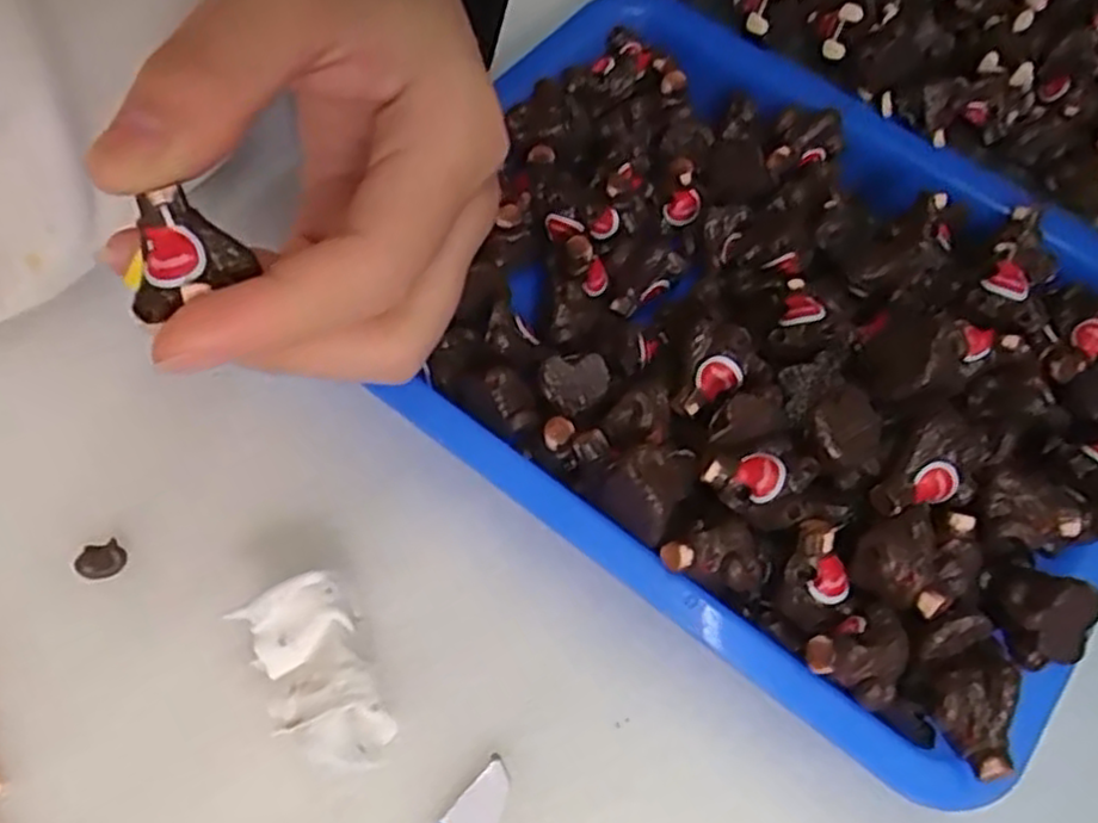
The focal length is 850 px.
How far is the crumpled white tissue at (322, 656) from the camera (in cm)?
20.0
